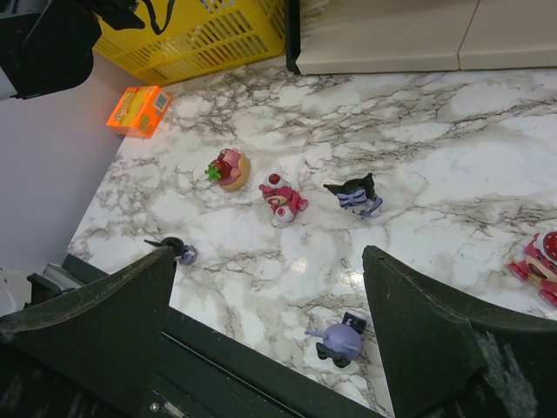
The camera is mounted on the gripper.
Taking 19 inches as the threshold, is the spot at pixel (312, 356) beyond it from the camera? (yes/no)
no

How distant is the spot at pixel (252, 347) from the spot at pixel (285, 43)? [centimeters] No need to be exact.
44

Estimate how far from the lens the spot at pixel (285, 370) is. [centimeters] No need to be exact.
36

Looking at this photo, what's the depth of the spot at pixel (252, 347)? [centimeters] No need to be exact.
39

